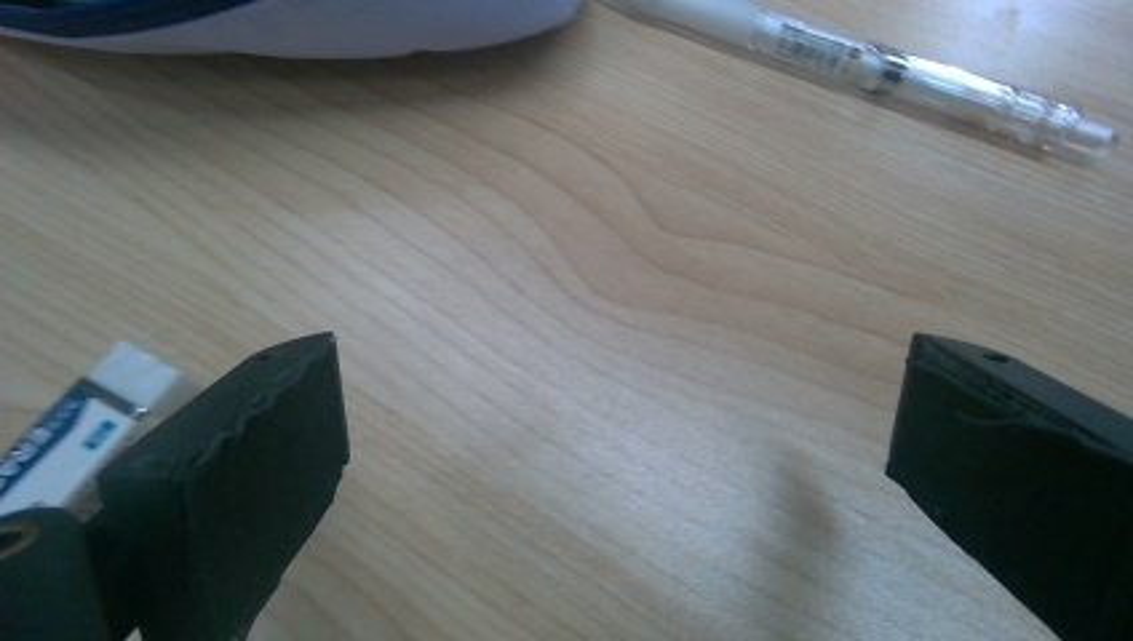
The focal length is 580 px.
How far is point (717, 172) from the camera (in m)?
0.152
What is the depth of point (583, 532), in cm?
11.0
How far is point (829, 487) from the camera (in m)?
0.113
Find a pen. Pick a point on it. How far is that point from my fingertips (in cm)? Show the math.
Where the fingertips would meet: pixel (610, 364), depth ≈ 11.2 cm
Pen: pixel (1032, 118), depth ≈ 14.9 cm
Forward = object depth − fingertip depth = 14.9 − 11.2 = 3.7 cm
Right of the fingertips ≈ 11.3 cm
Down from the fingertips ≈ -6.1 cm
Straight-line distance = √(forward² + right² + down²) = √(3.7² + 11.3² + (-6.1)²) = 13.4 cm
